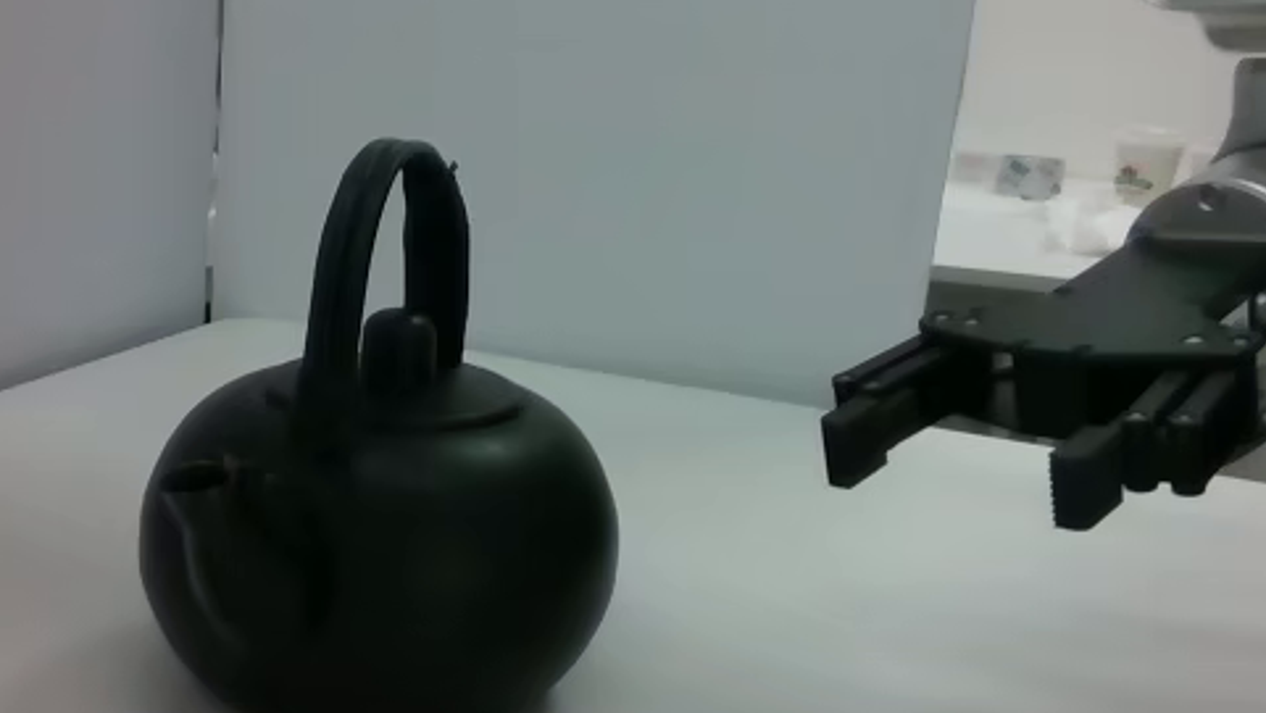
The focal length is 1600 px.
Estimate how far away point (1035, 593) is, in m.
0.580
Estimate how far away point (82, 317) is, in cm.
80.0
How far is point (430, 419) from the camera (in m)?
0.417
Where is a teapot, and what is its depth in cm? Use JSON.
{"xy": [380, 530], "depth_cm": 39.4}
